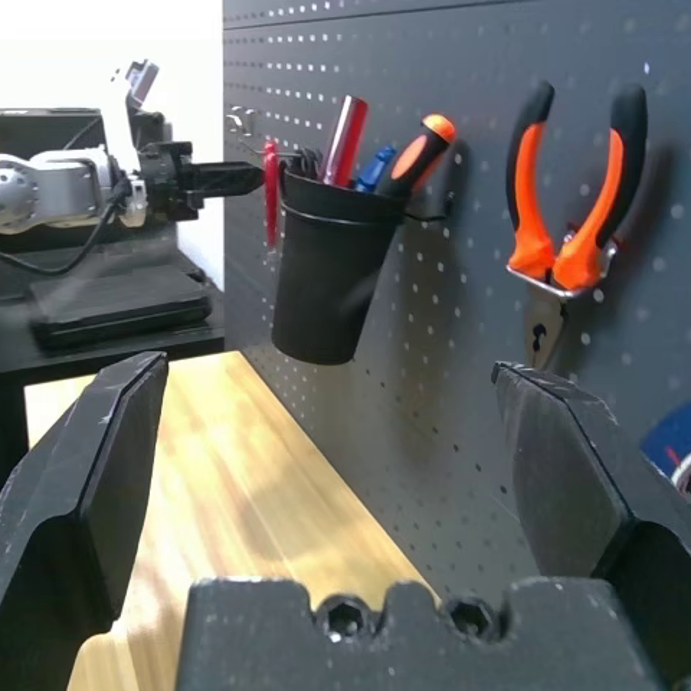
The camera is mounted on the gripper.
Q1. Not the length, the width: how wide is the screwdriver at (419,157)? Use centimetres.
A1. 2.3 centimetres

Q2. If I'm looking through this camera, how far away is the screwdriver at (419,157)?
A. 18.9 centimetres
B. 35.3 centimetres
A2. B. 35.3 centimetres

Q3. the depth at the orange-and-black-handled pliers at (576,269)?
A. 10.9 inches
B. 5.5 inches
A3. A. 10.9 inches

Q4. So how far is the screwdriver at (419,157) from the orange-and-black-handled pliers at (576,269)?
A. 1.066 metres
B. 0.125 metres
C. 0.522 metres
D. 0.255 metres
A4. B. 0.125 metres

